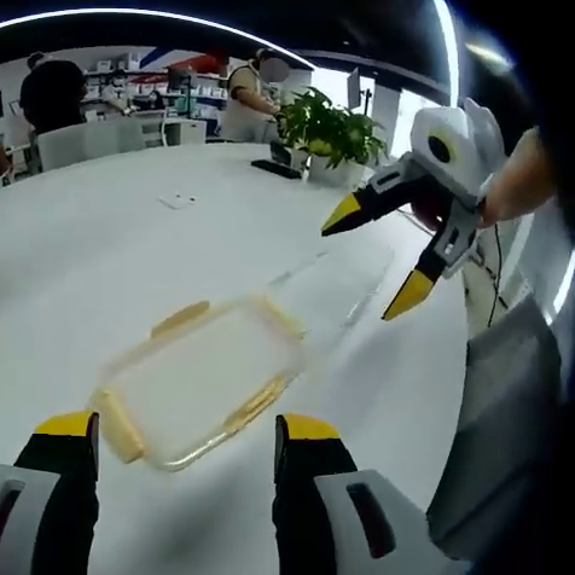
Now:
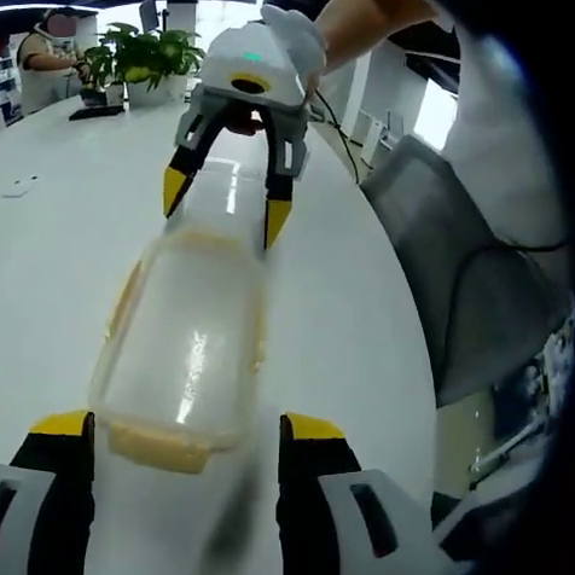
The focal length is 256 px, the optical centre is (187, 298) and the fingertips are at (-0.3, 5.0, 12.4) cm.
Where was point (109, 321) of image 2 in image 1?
[153, 326]
